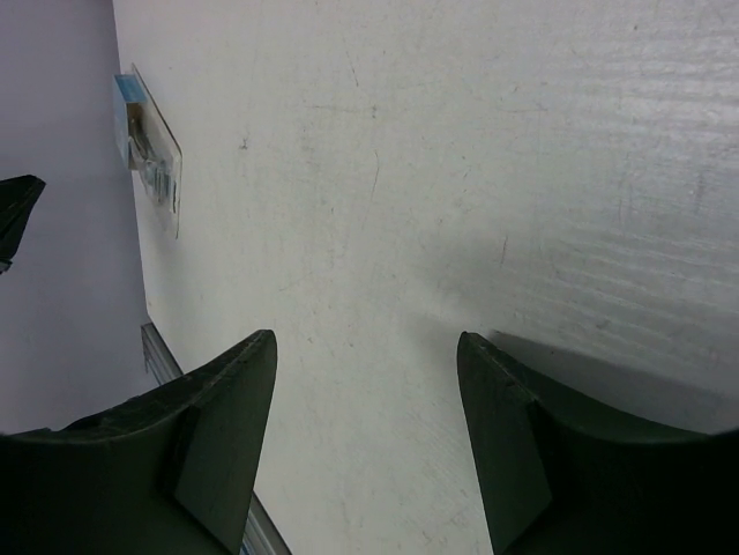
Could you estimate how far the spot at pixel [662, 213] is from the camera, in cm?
10

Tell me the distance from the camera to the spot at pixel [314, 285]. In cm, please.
24

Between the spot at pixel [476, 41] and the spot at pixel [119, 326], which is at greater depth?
spot at pixel [119, 326]

